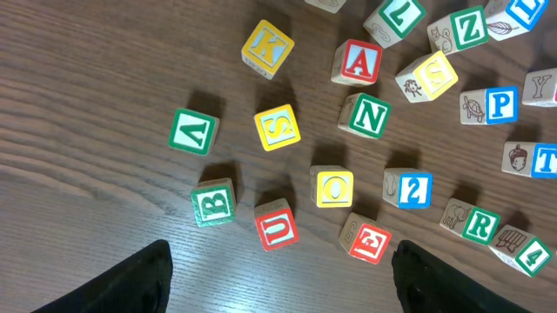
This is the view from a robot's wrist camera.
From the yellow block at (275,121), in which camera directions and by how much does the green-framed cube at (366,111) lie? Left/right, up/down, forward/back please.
Right by 0.073 m, up by 0.009 m, forward by 0.006 m.

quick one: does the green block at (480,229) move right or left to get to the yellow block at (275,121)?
Left.

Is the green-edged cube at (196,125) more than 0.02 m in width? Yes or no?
Yes.

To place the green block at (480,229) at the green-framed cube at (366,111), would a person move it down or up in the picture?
Up.

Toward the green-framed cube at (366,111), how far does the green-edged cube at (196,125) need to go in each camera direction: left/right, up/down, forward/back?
Right by 0.132 m, up by 0.013 m, forward by 0.013 m.

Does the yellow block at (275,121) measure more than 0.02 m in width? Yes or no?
Yes.

